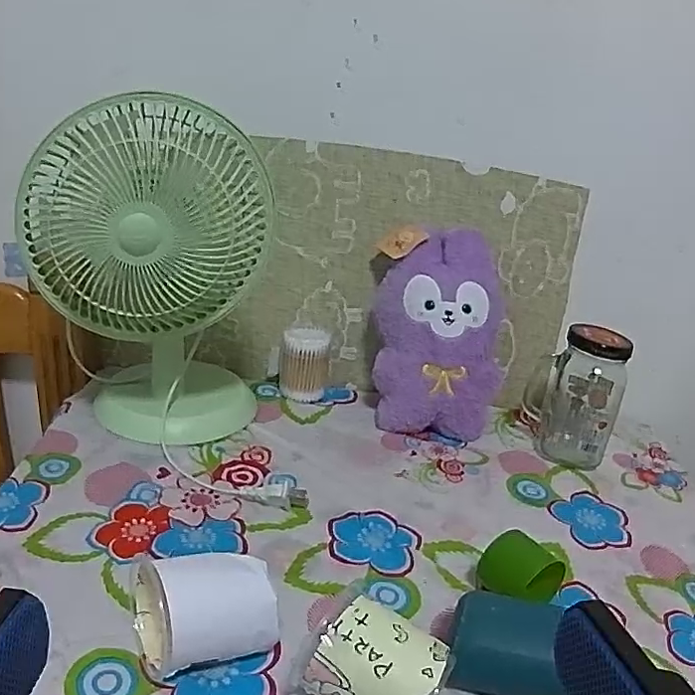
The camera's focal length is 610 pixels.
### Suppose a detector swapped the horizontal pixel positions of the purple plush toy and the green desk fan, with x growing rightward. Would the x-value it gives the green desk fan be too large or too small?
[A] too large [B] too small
[A]

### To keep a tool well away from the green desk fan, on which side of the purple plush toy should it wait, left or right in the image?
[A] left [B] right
[B]

